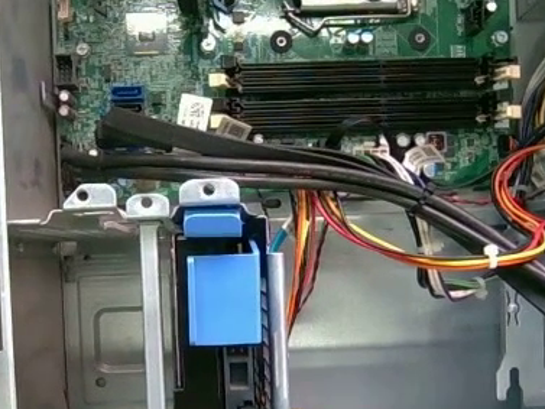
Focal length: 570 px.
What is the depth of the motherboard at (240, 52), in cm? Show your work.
Physical size ≈ 24.6 cm
Opposite edges: (55, 52), (509, 52)
Size in the image = 509 − 55 = 454 px
Depth = focal length × physical size ÷ size in the image = 570 × 24.6 ÷ 454 = 30.9 cm
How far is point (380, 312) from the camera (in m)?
0.328
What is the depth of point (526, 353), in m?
0.270
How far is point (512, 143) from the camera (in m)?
0.299
